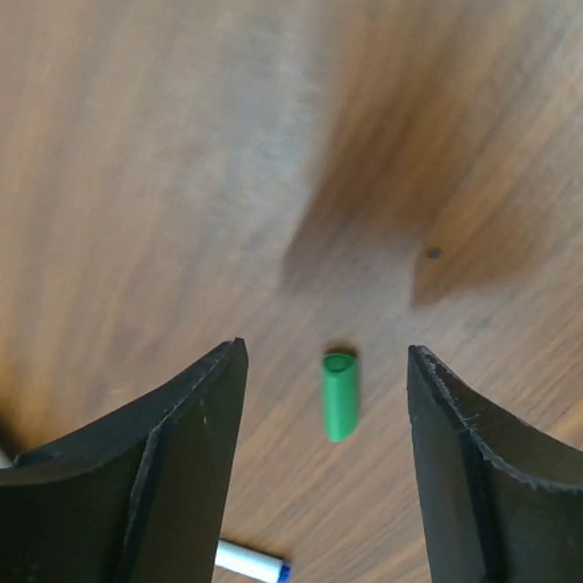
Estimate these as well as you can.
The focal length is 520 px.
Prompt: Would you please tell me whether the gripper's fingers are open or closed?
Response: The gripper's fingers are open, with a wide gap between them.

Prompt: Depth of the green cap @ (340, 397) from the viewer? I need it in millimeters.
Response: Approx. 175 millimetres

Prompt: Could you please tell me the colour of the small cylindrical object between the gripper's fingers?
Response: Green

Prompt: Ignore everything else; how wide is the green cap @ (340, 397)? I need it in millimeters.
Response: Approx. 12 millimetres

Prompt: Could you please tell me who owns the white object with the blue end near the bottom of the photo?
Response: I'm sorry, but the photo can't show who owns it.

